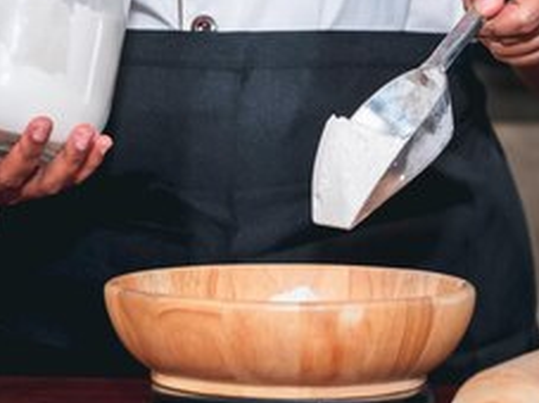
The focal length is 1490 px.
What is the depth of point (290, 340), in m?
0.900
